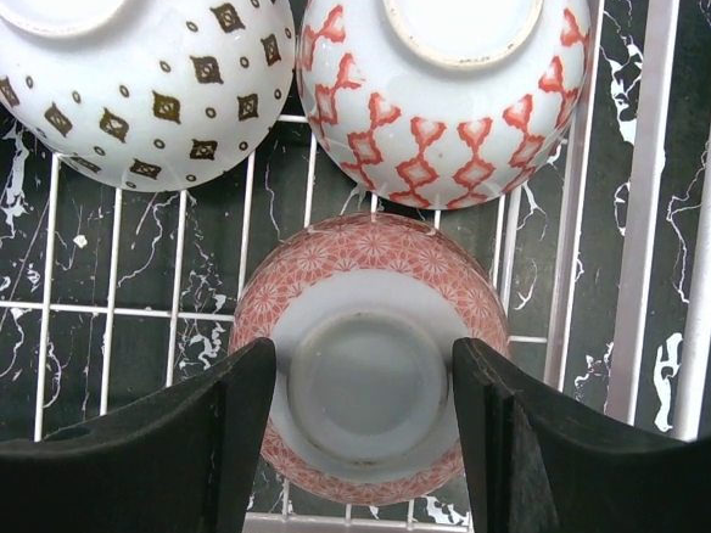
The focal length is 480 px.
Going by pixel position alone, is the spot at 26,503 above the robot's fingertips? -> No.
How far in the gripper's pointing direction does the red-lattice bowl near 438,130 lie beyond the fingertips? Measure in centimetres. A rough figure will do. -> Depth-wise, along the approach, the red-lattice bowl near 438,130 lies in front of the fingers by 6 centimetres.
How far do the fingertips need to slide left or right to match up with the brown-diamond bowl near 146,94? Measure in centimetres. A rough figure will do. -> Measured left/right from the fingertips, the brown-diamond bowl near 146,94 sits 7 centimetres left.
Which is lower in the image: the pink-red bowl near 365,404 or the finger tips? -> In the image, the pink-red bowl near 365,404 appears lower than the finger tips.
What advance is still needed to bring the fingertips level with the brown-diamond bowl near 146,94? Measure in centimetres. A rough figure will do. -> The axial distance from the jaws to the brown-diamond bowl near 146,94 is 7 centimetres.
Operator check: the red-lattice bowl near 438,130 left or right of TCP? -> The red-lattice bowl near 438,130 lies to the gripper's right.
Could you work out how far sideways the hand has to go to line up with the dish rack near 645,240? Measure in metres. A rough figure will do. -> Laterally, the dish rack near 645,240 lies away from the gripper tips by 0.08 metres right.
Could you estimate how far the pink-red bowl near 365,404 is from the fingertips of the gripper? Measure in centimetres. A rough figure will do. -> Measured from the fingertips, the pink-red bowl near 365,404 is 2 centimetres away.
